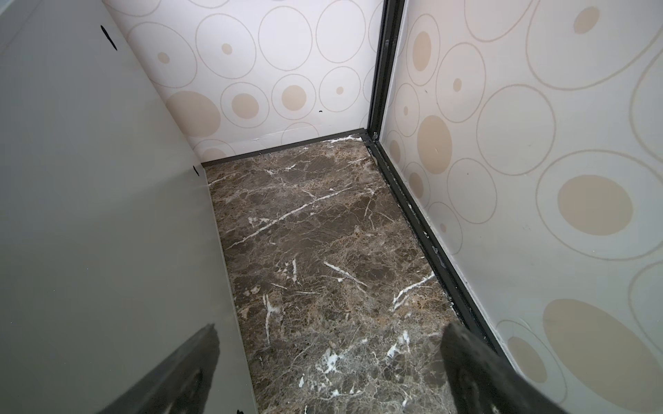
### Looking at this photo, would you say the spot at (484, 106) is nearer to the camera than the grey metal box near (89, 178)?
no

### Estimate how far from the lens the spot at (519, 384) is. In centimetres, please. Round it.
6cm

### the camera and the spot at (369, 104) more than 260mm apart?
yes

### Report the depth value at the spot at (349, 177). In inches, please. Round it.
21in

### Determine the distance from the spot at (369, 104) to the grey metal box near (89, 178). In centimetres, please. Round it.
56cm

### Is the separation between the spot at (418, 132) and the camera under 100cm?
yes

